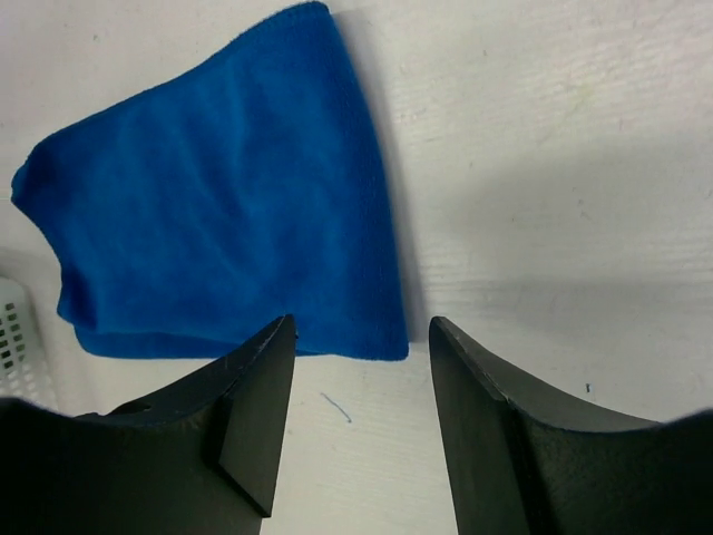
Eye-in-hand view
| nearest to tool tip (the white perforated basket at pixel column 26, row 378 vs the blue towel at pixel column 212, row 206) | The blue towel |
